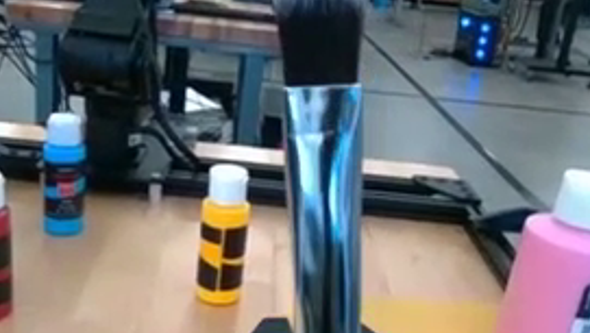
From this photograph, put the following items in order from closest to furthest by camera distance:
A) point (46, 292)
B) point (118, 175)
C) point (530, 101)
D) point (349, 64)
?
point (349, 64) < point (46, 292) < point (118, 175) < point (530, 101)

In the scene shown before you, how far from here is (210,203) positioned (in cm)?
49.2

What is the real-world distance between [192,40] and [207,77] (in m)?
1.724

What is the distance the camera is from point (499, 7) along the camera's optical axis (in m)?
5.862

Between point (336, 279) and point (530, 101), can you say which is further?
point (530, 101)

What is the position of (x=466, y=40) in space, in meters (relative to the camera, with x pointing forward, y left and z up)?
(6.002, -1.398, 1.021)

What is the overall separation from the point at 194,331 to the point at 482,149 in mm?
3716

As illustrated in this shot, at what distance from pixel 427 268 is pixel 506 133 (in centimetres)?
395.2

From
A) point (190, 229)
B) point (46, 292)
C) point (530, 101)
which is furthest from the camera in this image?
point (530, 101)

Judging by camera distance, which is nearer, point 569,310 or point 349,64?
point 349,64

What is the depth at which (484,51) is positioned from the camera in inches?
234.43

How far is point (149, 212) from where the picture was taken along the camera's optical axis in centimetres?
65.6

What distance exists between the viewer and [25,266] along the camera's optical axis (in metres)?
0.525

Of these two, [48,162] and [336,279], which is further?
[48,162]

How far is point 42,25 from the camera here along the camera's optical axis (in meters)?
1.883

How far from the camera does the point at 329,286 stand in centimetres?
8.1

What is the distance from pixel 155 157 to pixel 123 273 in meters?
0.205

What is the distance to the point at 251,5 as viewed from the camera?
225.3cm

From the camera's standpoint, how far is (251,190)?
709mm

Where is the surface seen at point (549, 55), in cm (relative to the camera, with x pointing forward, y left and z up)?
(603.1, -207.8, 89.7)

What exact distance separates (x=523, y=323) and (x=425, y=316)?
71 millimetres

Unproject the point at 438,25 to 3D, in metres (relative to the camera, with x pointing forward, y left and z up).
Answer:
(6.191, -1.203, 1.183)

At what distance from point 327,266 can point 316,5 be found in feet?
0.095
